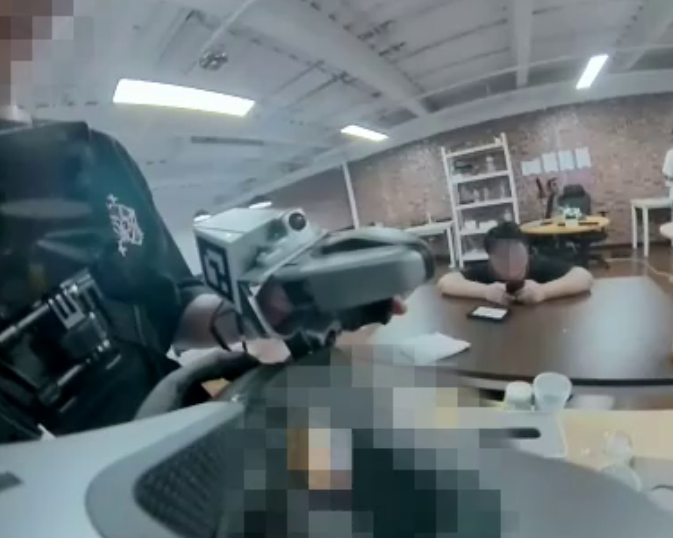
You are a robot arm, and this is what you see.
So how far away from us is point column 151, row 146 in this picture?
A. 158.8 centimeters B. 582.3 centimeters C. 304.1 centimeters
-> C.
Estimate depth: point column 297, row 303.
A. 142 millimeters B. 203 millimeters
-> B.
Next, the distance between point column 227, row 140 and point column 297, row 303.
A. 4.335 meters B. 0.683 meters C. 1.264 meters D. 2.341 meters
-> A.
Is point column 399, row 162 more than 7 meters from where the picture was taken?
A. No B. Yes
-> A.
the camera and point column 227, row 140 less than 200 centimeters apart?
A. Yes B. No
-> B.
